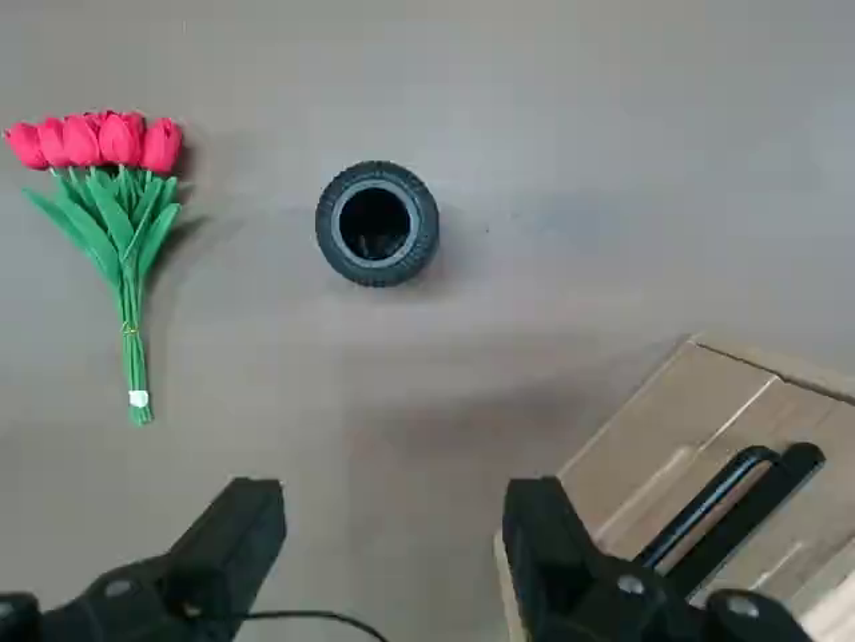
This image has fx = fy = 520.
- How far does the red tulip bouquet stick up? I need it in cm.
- About 8.9 cm
